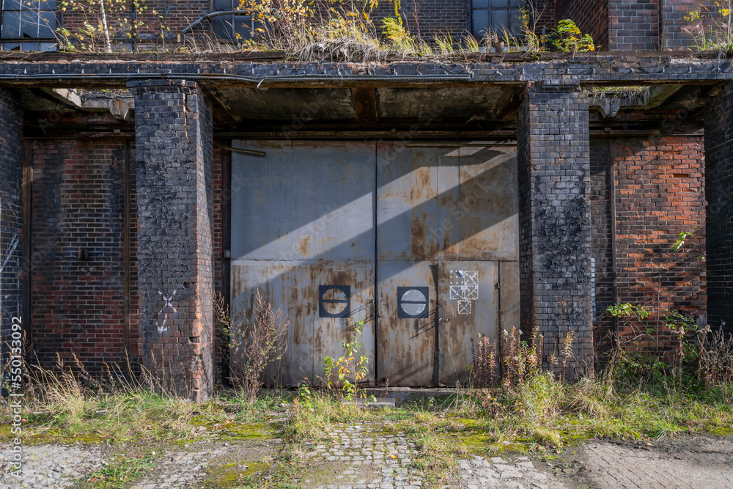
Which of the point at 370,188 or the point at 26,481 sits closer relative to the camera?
the point at 26,481

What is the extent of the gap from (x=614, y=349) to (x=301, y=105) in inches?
237

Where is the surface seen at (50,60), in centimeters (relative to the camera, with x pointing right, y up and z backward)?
(-401, 234, -579)

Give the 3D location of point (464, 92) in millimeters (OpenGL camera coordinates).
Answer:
(1351, 2095, -6301)

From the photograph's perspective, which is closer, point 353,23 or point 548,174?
point 548,174

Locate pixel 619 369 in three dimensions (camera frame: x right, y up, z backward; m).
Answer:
(3.46, -1.71, -6.26)

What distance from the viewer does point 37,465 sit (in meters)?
4.26

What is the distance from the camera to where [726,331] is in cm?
589

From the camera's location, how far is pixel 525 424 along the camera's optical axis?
4879 mm

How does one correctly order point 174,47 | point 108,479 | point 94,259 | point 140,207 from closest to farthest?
1. point 108,479
2. point 140,207
3. point 94,259
4. point 174,47

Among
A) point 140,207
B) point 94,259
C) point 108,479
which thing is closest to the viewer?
point 108,479

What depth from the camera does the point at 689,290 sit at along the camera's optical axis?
712 centimetres

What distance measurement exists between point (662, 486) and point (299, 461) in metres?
3.17

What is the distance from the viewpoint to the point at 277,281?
7.27m

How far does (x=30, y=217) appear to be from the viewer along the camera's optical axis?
7.07m

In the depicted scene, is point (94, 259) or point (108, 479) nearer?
point (108, 479)

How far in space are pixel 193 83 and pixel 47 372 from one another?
189 inches

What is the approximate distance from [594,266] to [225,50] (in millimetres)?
6264

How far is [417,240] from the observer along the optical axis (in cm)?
734

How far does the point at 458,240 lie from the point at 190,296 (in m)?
4.09

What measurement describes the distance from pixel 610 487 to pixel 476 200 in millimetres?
4476

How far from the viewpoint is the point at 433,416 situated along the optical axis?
17.8ft

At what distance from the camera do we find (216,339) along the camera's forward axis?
6871mm
